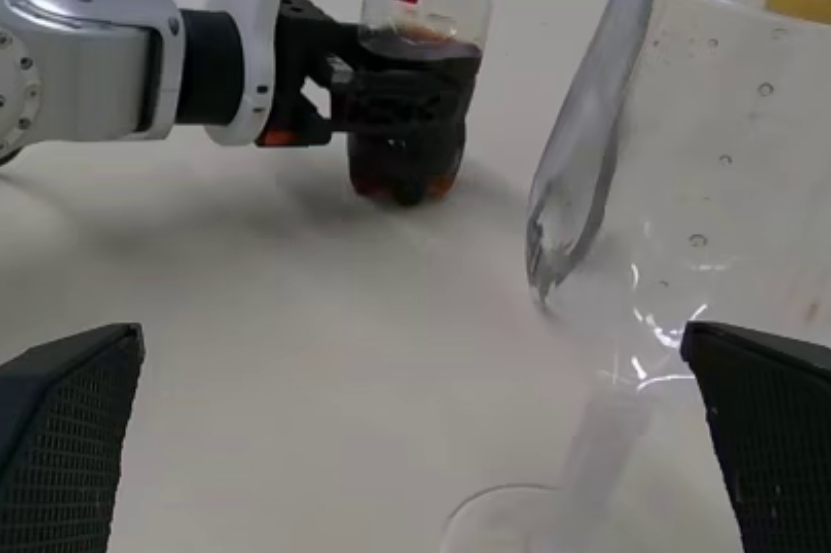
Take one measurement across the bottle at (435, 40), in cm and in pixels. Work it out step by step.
Actual span ≈ 6.0 cm
Edges: (361, 30), (481, 47)
Span in pixels = √((481 - 361)² + (47 - 30)²) = 121 px
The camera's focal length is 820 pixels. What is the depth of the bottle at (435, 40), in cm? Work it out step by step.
Distance from the camera = focal length · actual span / span in pixels = 820 · 6.0 / 121 = 40.7 cm
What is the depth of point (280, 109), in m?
0.377
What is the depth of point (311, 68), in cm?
38.0
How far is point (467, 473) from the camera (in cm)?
29.7
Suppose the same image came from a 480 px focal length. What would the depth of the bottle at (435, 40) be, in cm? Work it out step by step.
Distance from the camera = focal length · actual span / span in pixels = 480 · 6.0 / 121 = 23.8 cm
